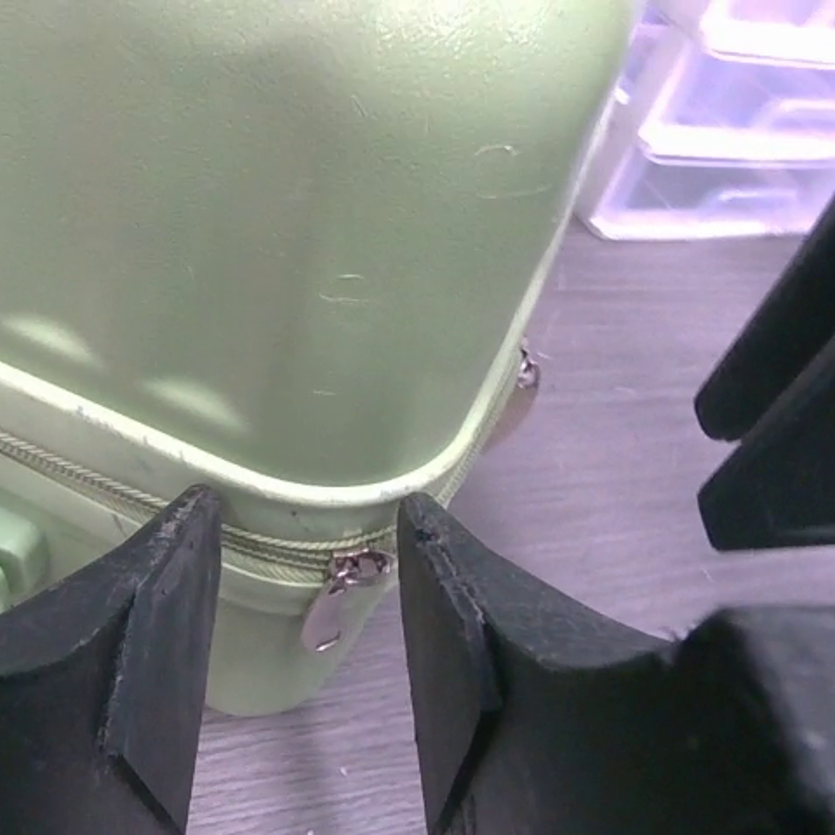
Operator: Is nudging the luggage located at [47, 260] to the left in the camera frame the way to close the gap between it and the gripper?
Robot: no
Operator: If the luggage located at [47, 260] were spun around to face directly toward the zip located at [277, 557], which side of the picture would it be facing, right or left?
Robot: right
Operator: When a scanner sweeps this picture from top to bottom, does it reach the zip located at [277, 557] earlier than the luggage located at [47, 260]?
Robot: no
